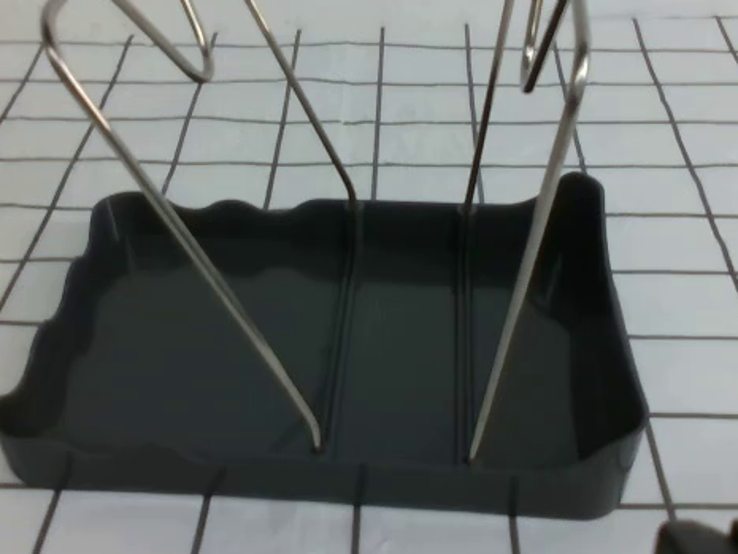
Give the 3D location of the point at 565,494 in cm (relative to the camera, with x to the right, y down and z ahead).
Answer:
(6.2, 6.8, 30.1)

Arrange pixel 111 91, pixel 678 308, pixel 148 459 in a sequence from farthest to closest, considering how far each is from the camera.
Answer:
pixel 111 91 > pixel 678 308 > pixel 148 459

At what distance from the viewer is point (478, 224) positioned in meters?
0.403

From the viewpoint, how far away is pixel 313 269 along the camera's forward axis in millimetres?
405

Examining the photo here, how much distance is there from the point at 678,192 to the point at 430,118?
0.127m

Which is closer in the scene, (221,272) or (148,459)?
(148,459)

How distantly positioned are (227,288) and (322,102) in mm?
160

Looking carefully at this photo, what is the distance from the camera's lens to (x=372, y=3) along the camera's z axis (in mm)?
547

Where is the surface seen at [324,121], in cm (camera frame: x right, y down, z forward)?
(-2.3, -7.9, 49.7)

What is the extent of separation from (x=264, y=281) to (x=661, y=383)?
161mm

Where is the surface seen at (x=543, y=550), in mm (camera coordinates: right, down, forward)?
(55, 86, 302)

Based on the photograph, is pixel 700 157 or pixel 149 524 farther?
pixel 700 157

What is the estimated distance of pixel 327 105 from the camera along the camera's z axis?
508 millimetres

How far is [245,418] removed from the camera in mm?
341

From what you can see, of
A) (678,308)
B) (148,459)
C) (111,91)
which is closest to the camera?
(148,459)

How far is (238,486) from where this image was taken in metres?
0.309

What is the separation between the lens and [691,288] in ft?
1.320

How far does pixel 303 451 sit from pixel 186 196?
165 mm

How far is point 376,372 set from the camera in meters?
0.359

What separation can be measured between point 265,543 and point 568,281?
16.4cm

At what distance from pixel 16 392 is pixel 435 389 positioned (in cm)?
14.9

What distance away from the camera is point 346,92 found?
0.518 meters

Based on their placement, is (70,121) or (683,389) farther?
(70,121)
